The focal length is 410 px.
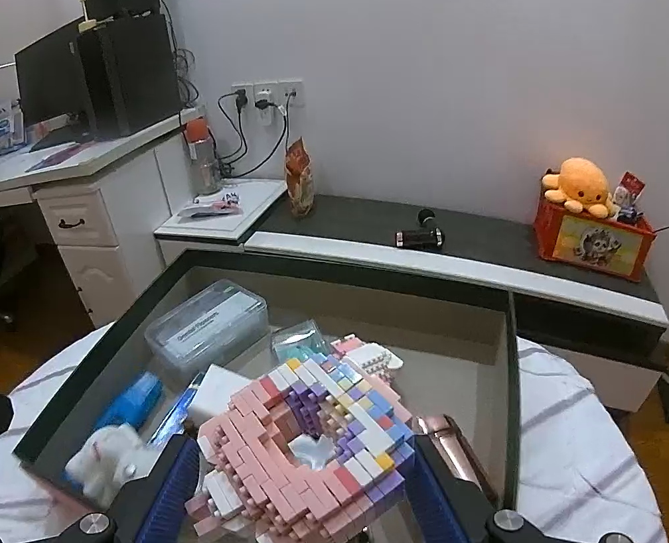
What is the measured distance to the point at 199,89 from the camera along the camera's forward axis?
4.168ft

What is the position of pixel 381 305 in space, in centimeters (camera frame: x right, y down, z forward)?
(3.7, 2.7, 32.2)

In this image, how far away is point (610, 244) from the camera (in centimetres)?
91.9

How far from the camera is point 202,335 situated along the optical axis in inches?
11.37

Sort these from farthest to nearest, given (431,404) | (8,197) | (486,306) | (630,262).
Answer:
(8,197)
(630,262)
(486,306)
(431,404)

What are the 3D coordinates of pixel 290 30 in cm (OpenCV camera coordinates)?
(-11.3, -74.0, 108.6)

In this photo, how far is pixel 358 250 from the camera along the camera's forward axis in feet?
3.43

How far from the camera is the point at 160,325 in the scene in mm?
302

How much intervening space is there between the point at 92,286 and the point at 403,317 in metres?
1.17

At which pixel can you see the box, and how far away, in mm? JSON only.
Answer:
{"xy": [512, 364], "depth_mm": 240}

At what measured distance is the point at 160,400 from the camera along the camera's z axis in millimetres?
276

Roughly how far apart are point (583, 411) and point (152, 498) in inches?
11.71

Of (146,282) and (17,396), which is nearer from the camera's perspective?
(17,396)

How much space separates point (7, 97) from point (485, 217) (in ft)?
7.47

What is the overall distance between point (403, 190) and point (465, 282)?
1.02 m

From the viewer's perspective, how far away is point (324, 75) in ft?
3.76

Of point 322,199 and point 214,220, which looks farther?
point 322,199

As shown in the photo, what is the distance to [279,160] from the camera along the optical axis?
4.382 ft
